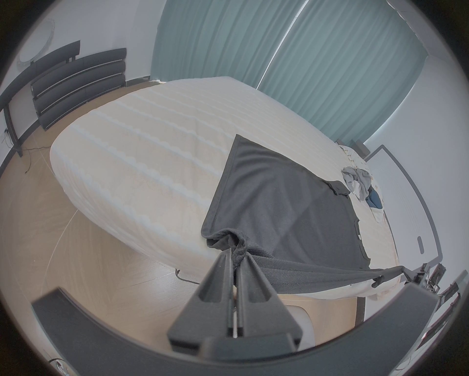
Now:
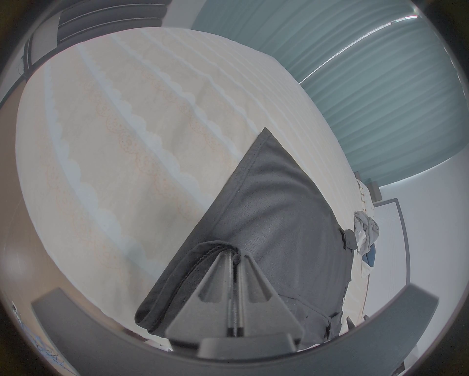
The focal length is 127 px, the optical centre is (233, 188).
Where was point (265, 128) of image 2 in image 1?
[237, 134]
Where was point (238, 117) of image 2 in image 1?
[219, 134]
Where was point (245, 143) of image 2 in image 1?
[228, 145]
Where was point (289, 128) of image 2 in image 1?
[254, 128]
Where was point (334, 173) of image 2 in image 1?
[304, 146]
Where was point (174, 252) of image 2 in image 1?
[213, 194]
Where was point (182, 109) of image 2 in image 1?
[192, 138]
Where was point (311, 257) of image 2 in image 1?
[295, 194]
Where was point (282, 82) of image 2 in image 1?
[241, 96]
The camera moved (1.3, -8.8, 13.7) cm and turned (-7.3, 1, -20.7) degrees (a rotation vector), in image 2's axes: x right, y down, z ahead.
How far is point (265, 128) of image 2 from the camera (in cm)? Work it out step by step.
Same point in image 1: (237, 134)
Lens distortion: small
Without the rotation = (237, 134) rotated by (7.3, -1, 20.7) degrees = (258, 119)
Shift in y = 119 − 128 = -9 px, too small to triangulate
Depth ≈ 21.9 cm
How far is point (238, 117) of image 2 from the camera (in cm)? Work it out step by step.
Same point in image 1: (219, 134)
Lens distortion: too large to triangulate
Depth ≈ 19.1 cm
